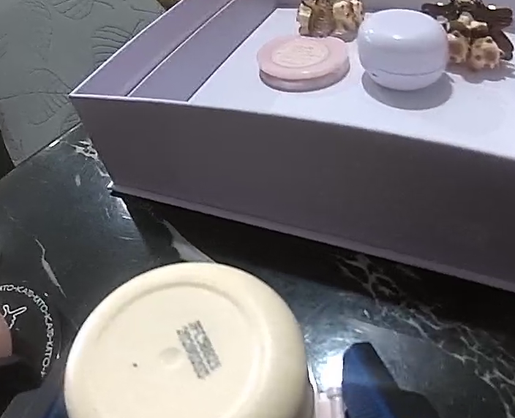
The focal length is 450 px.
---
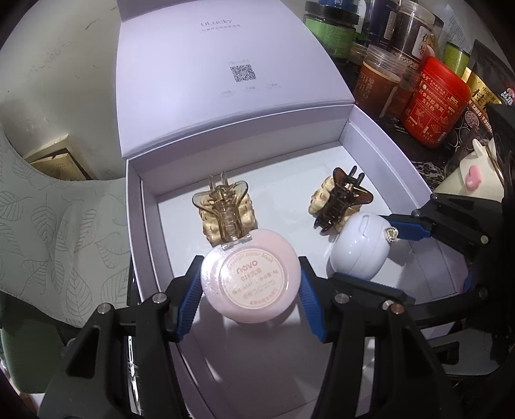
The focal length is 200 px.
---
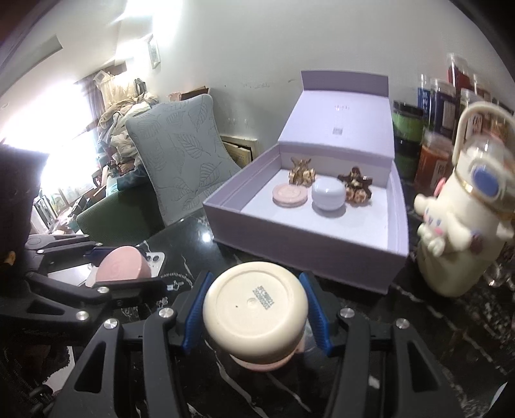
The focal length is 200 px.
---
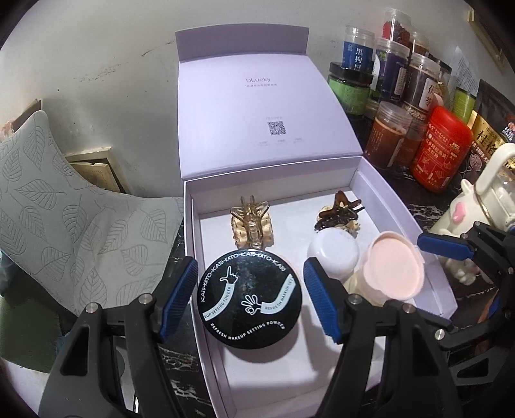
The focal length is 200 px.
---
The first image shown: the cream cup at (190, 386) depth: 8 centimetres
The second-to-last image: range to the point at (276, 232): 19 centimetres
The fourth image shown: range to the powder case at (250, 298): 9 centimetres
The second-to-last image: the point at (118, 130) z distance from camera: 161 centimetres
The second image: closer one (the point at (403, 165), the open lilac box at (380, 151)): the point at (403, 165)
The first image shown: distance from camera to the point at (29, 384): 11 centimetres
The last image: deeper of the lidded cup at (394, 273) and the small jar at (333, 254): the small jar
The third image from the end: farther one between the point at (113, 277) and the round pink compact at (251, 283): the point at (113, 277)
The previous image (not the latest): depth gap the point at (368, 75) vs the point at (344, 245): 16 centimetres
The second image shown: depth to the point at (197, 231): 16 centimetres
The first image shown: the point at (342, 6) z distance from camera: 27 centimetres
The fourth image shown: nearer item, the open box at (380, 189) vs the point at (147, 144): the open box at (380, 189)
